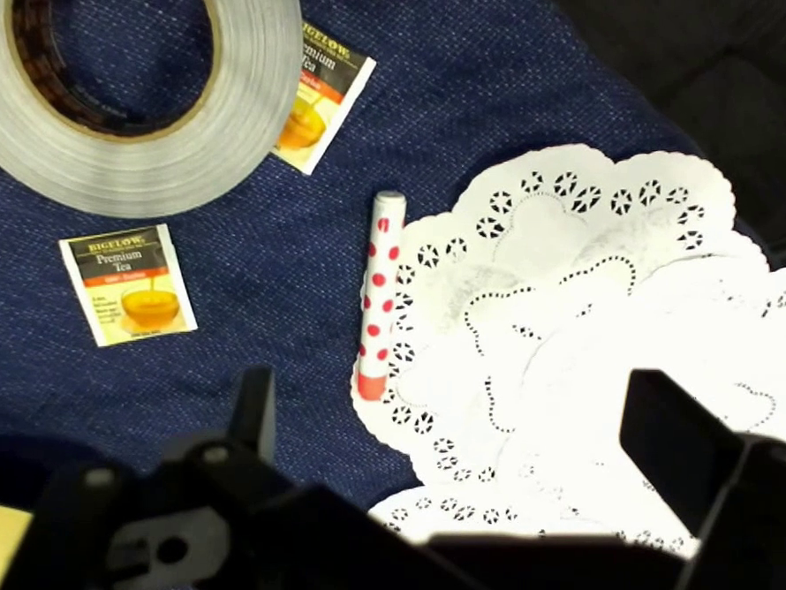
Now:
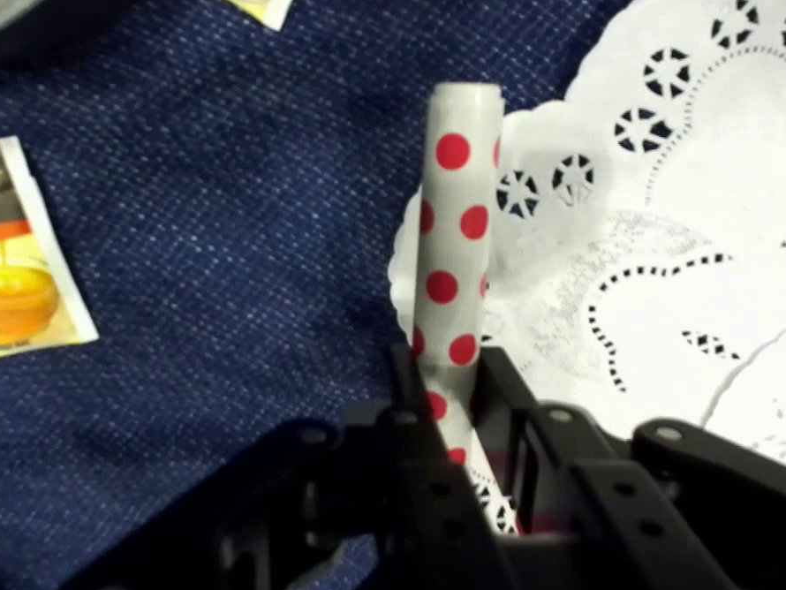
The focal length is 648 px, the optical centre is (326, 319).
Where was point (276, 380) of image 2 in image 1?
[296, 351]
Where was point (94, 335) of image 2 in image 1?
[195, 326]
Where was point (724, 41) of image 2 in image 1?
[527, 189]
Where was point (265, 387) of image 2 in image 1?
[289, 355]
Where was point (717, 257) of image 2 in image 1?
[528, 288]
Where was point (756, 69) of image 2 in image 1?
[542, 202]
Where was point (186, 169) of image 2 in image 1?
[255, 240]
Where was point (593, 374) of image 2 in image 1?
[467, 347]
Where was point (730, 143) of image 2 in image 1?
[533, 234]
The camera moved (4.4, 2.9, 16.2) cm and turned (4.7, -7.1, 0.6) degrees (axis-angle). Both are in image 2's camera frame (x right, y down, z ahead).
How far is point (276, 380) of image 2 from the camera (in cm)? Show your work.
Same point in image 1: (296, 351)
Lens distortion: small
With the camera's turn undone = (296, 351) rotated by (-4.7, 7.1, -0.6) degrees = (377, 405)
Disparity in x = 377 - 276 = 101 px
Pixels from centre = 377 - 326 = 51 px
Depth = (focal length · move right - pixels from centre · move ahead) / disparity = (648 · 4.4 - 51 · 16.2) / 101 = (2851.2 - 826.2) / 101 = 2025 / 101 = 20.0 cm
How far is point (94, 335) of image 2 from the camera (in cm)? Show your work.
Same point in image 1: (195, 326)
Lens distortion: small
With the camera's turn undone = (195, 326) rotated by (-4.7, 7.1, -0.6) degrees = (277, 380)
Disparity in x = 277 - 94 = 183 px
Pixels from centre = 277 - 326 = -49 px
Depth = (focal length · move right - pixels from centre · move ahead) / disparity = (648 · 4.4 - (-49) · 16.2) / 183 = (2851.2 - (-793.8)) / 183 = 3645 / 183 = 19.9 cm
